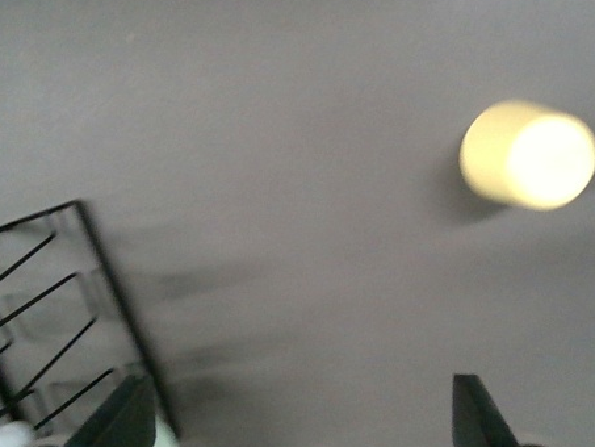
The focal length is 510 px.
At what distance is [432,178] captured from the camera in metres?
0.40

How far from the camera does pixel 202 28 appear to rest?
1.250 ft

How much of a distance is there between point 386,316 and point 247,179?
161mm

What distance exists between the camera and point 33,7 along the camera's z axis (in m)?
0.39

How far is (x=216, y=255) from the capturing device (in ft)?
1.38

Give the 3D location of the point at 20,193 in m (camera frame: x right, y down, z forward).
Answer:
(-0.222, -0.024, 0.418)

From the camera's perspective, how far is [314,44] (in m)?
0.38

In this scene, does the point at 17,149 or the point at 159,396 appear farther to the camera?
the point at 159,396

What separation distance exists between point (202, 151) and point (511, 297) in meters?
0.28

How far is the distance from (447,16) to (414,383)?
0.984 ft

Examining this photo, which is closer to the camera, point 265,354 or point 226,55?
point 226,55

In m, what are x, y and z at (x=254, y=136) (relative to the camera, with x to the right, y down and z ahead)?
(-0.033, -0.068, 0.397)

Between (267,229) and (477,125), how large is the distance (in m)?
0.18

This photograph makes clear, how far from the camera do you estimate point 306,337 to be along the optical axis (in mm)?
432

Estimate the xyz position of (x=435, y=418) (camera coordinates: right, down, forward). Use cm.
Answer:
(12.1, 17.2, 44.3)

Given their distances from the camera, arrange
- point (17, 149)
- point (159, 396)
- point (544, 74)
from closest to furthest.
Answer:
point (544, 74) < point (17, 149) < point (159, 396)

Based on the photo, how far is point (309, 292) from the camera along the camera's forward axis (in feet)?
1.39

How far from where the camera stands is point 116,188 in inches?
16.26

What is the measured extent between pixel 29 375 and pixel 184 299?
0.16 m

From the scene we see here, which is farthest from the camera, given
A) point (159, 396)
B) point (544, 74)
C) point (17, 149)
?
point (159, 396)

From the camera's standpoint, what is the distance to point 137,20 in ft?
1.25

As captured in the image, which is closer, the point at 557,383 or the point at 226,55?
the point at 226,55
